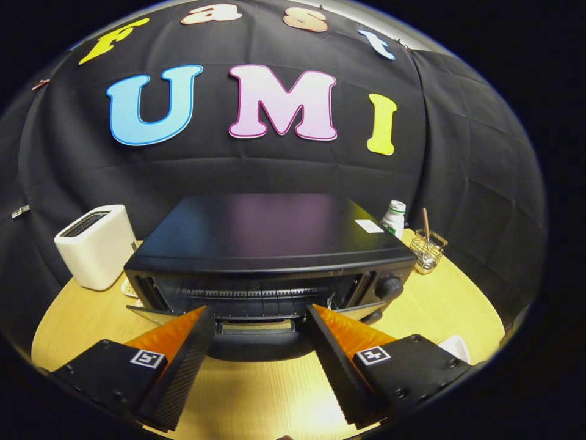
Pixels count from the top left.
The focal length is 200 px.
Find out if the small white sticker at pixel [368, 226] is farther than 20 cm from the camera
a: Yes b: No
a
Find out if pixel [289, 96] is farther than 89 cm from the camera
a: No b: Yes
a
Find out if pixel [331, 131] is farther than 30 cm from the camera
a: No b: Yes
b
Find out if pixel [112, 178] is farther than 30 cm from the camera
a: No b: Yes
b
Find out if pixel [160, 256] is farther than 30 cm from the camera
a: No b: Yes
a
Find out if pixel [141, 195] is farther than 80 cm from the camera
a: Yes b: No
b
From the camera, how far is pixel [307, 283]?
a: 20.0 cm b: 11.9 cm c: 33.8 cm
c
need distance the small white sticker at pixel [368, 226] to pixel [331, 131]
a: 51.6 cm b: 85.9 cm
a
